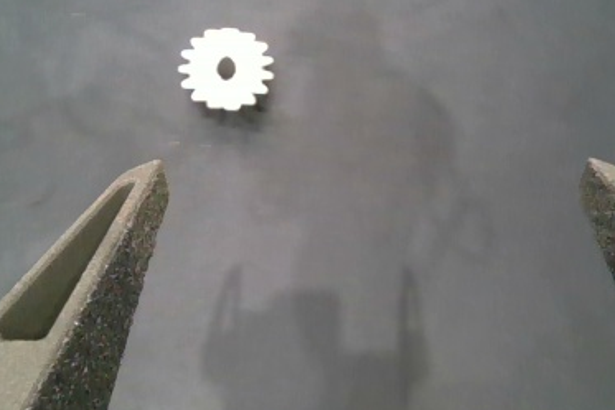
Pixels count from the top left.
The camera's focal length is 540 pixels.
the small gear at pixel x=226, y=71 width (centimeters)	5.2
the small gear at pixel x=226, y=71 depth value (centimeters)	32.5
